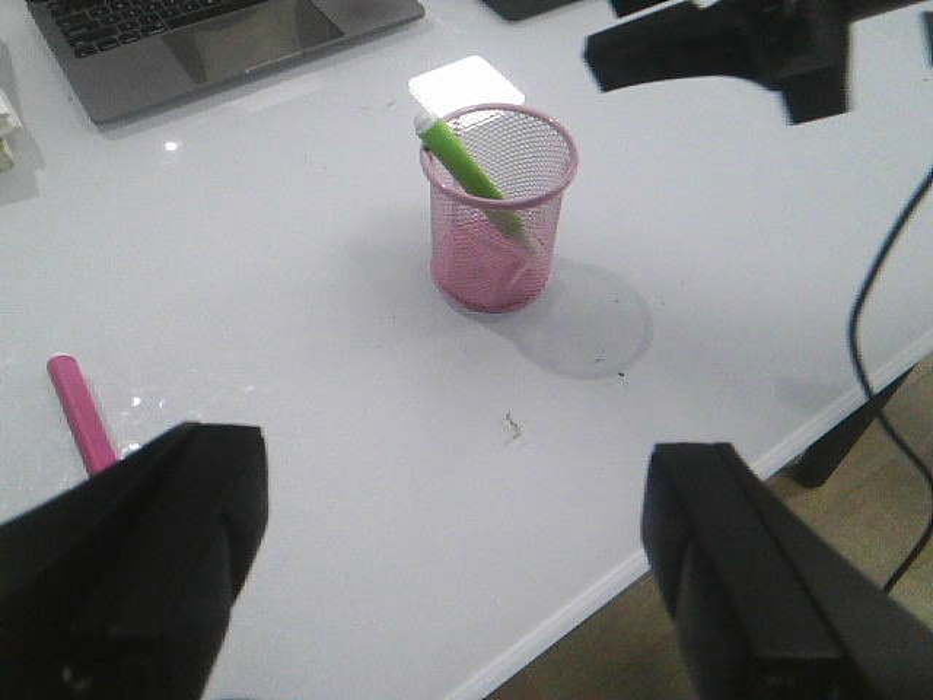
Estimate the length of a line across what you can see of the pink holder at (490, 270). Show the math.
Physical span ~ 12.5 cm
Edge pixels: (499, 105), (499, 311)
Apparent span = 311 - 105 = 206 px
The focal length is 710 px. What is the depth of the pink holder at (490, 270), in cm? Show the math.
Depth = focal length * physical span / apparent span = 710 * 12.5 / 206 = 43.1 cm
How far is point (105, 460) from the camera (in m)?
0.381
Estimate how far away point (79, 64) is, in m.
0.599
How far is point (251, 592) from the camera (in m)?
0.352
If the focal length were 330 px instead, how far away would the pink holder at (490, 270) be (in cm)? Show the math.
Depth = focal length * physical span / apparent span = 330 * 12.5 / 206 = 20.0 cm
